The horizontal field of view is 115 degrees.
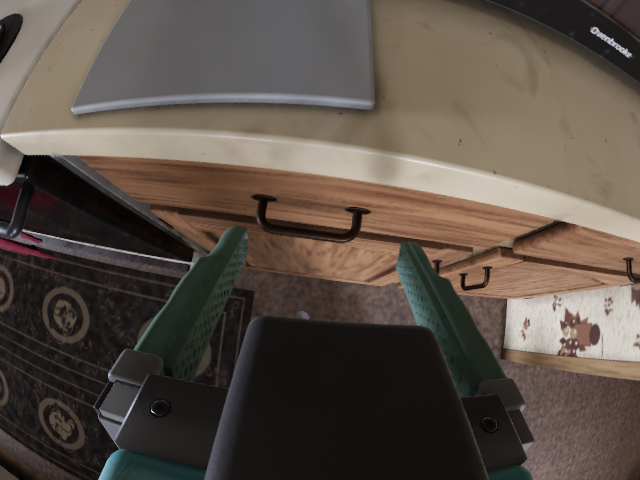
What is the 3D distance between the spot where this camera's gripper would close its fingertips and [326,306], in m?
0.893

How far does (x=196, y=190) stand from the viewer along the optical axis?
11.78 inches

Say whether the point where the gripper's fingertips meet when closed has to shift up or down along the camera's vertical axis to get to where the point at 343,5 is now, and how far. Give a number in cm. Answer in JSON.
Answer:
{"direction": "up", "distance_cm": 16.8}

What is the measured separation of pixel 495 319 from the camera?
104.7cm

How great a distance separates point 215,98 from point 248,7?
0.085 metres

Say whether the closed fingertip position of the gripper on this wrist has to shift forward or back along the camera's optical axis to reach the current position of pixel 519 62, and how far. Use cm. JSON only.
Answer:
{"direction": "forward", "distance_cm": 2.1}

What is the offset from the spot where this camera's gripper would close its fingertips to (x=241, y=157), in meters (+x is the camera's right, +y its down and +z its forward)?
(-0.050, -0.055, 0.017)

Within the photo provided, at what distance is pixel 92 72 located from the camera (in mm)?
162

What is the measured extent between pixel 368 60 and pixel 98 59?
0.625ft

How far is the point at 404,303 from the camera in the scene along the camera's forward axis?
1048mm

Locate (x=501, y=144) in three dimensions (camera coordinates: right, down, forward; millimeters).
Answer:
(113, -59, 169)

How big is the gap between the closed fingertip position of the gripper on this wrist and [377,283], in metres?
0.744

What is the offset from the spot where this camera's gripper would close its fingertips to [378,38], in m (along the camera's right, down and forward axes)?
(0.038, -0.141, 0.015)

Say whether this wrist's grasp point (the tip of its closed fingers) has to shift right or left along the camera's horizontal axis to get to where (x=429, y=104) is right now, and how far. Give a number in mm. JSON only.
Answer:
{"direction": "right", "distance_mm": 64}

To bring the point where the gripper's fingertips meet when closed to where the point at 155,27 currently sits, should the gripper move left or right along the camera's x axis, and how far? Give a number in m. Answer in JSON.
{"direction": "left", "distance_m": 0.120}

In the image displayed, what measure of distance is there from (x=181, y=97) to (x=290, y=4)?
0.103 m

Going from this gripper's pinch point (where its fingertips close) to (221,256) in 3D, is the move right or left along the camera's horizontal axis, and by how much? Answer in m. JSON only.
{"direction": "left", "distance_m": 0.044}

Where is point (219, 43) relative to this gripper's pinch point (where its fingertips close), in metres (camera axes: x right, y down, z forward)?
(-0.065, -0.128, -0.001)

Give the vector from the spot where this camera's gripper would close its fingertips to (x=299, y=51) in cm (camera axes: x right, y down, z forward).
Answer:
(-1.4, -11.7, -0.1)

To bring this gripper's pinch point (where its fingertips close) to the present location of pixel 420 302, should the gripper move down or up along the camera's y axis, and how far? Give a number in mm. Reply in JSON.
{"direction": "down", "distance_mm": 21}
